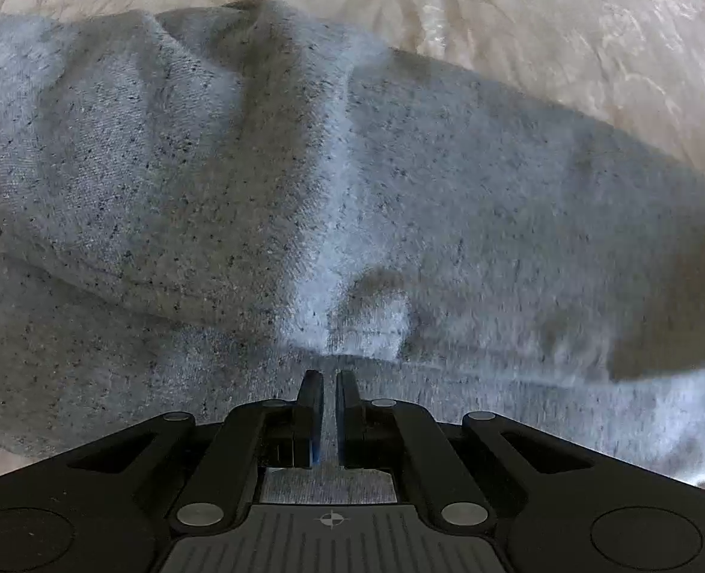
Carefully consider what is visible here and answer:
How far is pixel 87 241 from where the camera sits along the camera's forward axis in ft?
0.472

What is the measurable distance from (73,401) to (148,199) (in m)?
0.085

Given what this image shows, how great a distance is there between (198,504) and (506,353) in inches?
5.63

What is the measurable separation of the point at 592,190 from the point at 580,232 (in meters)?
0.024

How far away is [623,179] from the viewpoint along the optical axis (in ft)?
0.665

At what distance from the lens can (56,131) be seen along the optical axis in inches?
5.40

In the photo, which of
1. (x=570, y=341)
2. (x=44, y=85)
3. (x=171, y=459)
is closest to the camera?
(x=171, y=459)

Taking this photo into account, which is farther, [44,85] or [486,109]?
[486,109]

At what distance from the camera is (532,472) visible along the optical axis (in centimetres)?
7.0

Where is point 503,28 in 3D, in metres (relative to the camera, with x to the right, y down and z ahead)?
(0.093, -0.155, 0.229)

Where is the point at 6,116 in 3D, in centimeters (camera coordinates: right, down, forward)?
(-13.8, -6.8, 13.1)

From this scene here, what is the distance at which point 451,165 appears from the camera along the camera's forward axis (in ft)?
0.599

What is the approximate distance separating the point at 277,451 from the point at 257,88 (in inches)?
5.06

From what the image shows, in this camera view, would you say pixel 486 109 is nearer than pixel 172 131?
No

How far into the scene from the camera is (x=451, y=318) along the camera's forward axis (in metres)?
0.169

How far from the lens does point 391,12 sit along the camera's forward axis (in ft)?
0.712

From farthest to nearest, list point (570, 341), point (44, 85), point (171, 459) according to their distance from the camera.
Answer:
point (570, 341) → point (44, 85) → point (171, 459)

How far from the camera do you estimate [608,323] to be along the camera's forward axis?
0.190 metres

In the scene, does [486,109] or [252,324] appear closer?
[252,324]

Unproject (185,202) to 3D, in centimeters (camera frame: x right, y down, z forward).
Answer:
(-5.9, -3.0, 15.0)

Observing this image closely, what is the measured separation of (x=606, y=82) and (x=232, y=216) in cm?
24.8

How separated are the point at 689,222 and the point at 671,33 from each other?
8.52 inches

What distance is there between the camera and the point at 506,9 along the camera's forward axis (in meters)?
0.234
